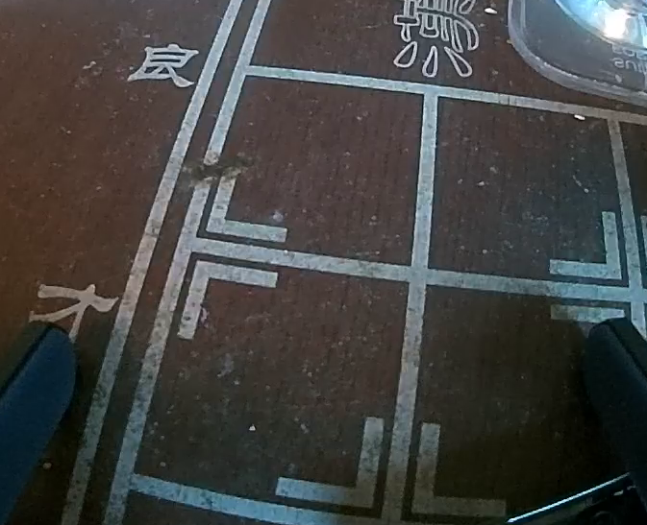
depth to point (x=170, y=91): 0.141 metres.
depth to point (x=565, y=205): 0.125 metres.
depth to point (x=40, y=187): 0.129 metres.
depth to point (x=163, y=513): 0.098 metres.
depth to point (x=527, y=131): 0.134 metres.
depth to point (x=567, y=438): 0.103 metres.
